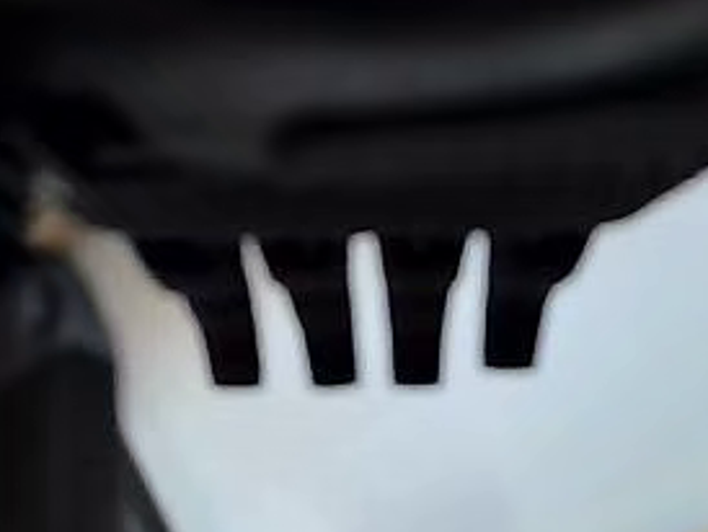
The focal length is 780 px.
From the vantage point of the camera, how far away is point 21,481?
68mm

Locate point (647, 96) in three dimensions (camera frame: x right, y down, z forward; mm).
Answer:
(20, -12, 54)

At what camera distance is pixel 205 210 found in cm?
6.7

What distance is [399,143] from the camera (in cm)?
5.9

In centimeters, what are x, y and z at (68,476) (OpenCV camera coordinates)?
(-2.7, 2.0, 7.2)

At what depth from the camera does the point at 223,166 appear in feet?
0.202

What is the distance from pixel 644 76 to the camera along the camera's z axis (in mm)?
53

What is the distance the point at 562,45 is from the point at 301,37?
1.7 centimetres

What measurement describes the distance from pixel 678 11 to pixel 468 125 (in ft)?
0.050

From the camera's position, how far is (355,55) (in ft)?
0.172

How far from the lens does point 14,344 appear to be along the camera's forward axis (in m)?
0.067

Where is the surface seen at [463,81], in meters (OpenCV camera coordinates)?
(0.008, -0.012, 0.053)

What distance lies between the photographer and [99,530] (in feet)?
0.249

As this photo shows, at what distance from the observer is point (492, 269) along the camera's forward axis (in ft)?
0.383

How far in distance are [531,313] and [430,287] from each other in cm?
2.0
